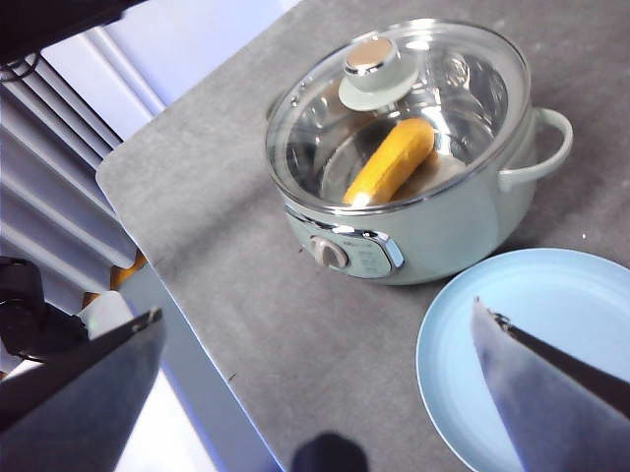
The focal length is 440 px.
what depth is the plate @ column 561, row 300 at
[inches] Estimated at 14.8 inches.
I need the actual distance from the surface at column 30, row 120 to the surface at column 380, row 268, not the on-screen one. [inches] Approximately 54.3 inches.
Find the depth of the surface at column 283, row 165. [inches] About 16.6 inches from the camera.
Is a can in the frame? No
